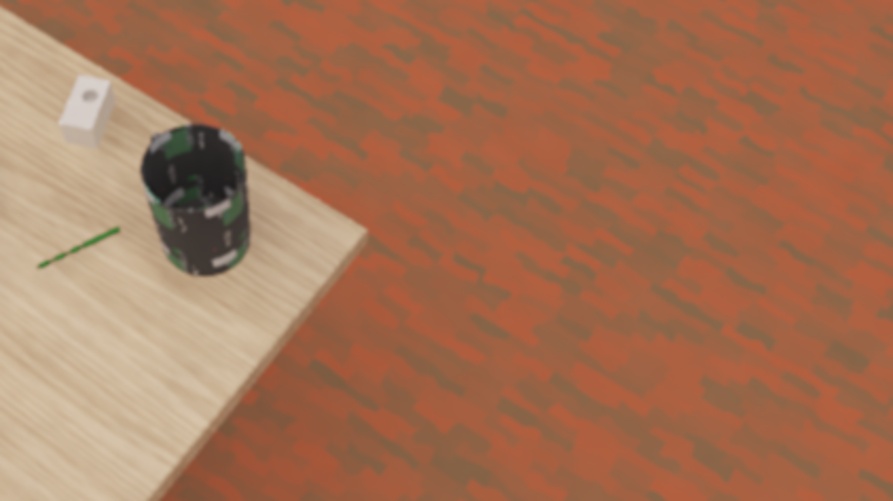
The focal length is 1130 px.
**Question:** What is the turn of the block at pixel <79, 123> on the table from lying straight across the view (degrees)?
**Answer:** approx. 80°

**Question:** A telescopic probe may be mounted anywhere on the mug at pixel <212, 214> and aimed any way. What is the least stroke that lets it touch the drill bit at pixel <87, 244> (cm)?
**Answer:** approx. 3.8 centimetres

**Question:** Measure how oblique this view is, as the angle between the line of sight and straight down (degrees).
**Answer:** approx. 30°

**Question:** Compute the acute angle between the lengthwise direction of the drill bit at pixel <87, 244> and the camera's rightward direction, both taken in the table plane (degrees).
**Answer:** approx. 33°

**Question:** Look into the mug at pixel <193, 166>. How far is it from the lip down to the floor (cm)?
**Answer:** approx. 11.4 centimetres

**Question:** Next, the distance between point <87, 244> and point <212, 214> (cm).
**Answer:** approx. 16.9 centimetres

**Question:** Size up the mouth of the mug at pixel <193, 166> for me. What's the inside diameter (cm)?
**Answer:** approx. 8.9 centimetres

